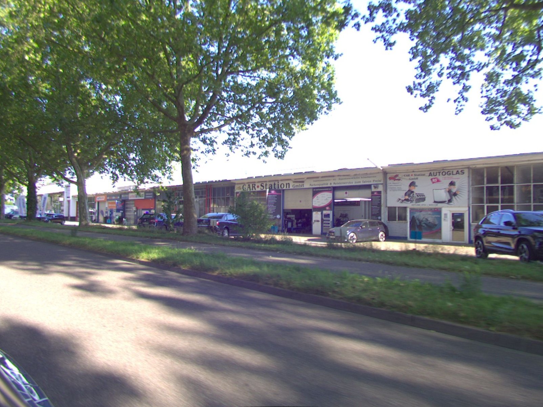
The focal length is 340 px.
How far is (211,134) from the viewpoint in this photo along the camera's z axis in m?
22.2

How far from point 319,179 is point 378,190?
5600 mm

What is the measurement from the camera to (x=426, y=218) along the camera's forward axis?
23.1 m

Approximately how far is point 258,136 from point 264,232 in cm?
1001

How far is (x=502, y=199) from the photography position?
23502 mm

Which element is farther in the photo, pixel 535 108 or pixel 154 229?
pixel 154 229

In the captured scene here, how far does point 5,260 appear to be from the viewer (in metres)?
8.80

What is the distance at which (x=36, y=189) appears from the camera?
37.8 metres

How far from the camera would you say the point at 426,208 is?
75.8 ft

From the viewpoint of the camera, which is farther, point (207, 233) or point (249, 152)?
point (249, 152)

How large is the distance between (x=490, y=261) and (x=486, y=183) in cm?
1594

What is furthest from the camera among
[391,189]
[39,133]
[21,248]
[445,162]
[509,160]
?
[39,133]

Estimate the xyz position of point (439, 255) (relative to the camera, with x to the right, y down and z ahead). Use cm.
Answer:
(438, 130, 868)

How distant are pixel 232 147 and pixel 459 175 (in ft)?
48.9

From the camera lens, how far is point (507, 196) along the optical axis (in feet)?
73.3

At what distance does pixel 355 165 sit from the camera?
2607cm

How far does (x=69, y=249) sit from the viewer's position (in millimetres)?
11681

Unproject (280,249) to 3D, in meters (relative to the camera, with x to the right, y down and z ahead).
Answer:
(0.30, 1.38, 10.59)

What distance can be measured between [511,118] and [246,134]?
1346cm

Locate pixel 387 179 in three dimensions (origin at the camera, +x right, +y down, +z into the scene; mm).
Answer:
(8678, -1735, 25020)

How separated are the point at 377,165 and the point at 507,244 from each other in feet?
51.2

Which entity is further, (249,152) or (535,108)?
(249,152)

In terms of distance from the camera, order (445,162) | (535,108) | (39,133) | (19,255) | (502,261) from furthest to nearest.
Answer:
(39,133)
(445,162)
(535,108)
(19,255)
(502,261)
